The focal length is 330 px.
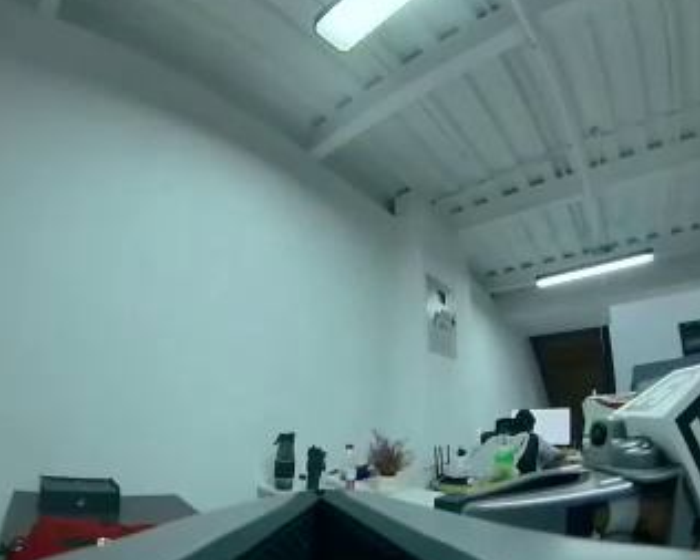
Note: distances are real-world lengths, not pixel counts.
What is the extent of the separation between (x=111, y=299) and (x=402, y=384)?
176.6 cm

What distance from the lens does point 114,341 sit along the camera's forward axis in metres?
1.022

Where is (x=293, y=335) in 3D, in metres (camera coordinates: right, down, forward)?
(-0.288, 0.282, 1.680)

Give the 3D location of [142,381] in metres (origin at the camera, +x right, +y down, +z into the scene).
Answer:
(-0.769, 0.365, 1.060)

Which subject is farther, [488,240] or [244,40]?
[488,240]

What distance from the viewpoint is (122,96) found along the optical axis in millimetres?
1275

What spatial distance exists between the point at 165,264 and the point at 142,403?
0.572 metres

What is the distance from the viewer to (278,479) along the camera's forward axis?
3.977 feet

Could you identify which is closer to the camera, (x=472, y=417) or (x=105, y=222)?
(x=105, y=222)

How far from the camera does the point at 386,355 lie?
7.340ft

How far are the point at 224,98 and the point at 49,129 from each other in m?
0.981

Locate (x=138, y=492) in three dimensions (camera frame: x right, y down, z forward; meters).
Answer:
(-0.757, 0.756, 0.906)

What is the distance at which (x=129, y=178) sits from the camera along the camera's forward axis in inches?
48.06

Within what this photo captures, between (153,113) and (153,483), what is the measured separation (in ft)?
5.356

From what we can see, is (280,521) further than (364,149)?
No

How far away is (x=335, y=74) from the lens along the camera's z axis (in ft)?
5.975

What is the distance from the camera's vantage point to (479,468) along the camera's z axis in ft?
6.028

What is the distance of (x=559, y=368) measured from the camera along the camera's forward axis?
456.2cm

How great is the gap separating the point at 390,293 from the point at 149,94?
1.943 metres

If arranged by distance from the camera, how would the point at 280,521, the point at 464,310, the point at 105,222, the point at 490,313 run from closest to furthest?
the point at 280,521
the point at 105,222
the point at 464,310
the point at 490,313

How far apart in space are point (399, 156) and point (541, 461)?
2641 millimetres

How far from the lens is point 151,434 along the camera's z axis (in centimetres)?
101.8

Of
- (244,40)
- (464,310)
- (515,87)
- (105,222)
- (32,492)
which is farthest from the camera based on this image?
(464,310)
